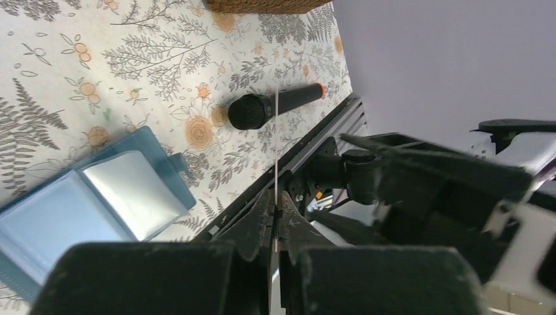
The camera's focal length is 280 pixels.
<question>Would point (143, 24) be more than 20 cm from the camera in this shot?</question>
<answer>Yes.</answer>
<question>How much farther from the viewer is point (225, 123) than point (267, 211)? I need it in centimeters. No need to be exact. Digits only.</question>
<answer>28</answer>
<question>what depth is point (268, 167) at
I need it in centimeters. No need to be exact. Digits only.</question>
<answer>46</answer>
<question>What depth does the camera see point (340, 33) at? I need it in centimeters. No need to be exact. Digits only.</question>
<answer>70</answer>
